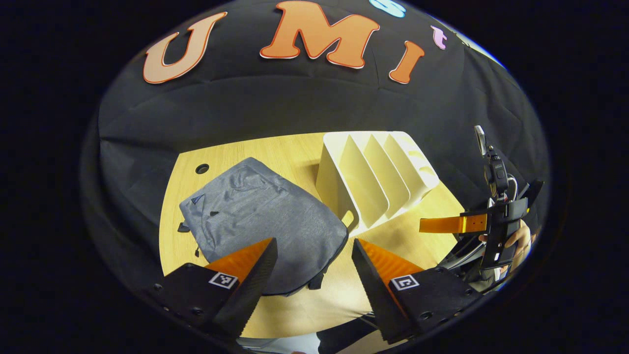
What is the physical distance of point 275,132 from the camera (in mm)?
628

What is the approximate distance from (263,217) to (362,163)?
295 mm

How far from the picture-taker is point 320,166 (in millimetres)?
452

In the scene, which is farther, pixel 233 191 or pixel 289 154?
pixel 289 154

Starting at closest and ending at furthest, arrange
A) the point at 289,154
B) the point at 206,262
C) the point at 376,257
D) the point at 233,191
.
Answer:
the point at 376,257
the point at 206,262
the point at 233,191
the point at 289,154

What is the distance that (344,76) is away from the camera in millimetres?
473

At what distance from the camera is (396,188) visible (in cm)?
41.0

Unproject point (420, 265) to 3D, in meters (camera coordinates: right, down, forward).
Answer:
(0.322, 0.292, 0.326)

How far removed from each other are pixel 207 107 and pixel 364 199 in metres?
0.62

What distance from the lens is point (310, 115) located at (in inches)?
24.04

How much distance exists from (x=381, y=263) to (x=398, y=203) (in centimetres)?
37.6

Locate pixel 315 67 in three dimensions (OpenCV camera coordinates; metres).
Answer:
(0.006, -0.438, 0.409)

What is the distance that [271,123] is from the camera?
0.58 metres

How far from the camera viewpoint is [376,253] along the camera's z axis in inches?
4.33

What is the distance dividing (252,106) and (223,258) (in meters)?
0.56

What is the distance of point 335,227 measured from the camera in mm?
328

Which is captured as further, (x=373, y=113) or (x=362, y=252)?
(x=373, y=113)

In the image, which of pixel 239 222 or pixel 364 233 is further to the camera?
pixel 364 233

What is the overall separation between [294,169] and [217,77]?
45.9 cm

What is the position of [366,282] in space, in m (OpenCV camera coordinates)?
(0.040, 0.088, 0.091)

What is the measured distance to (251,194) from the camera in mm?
392

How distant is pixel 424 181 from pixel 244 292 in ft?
1.70

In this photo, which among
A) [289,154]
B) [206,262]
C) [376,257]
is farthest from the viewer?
[289,154]
